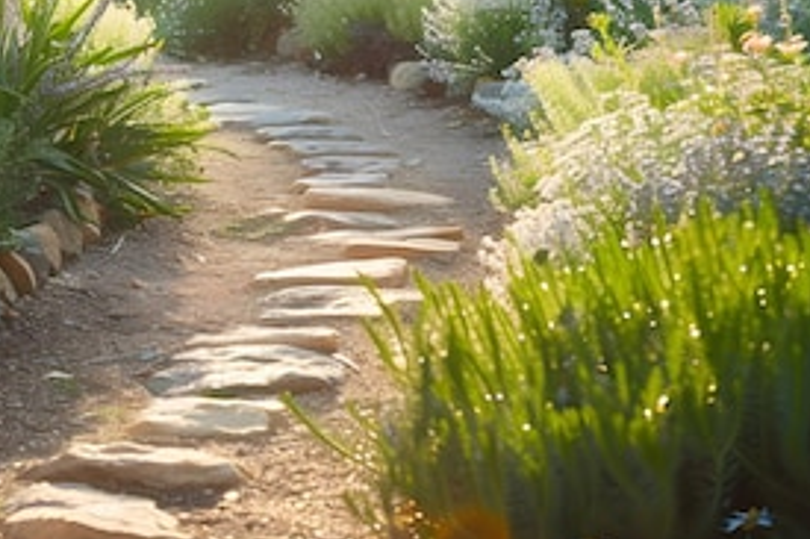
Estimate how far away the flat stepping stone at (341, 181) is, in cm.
776.6
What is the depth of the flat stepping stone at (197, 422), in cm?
478.1
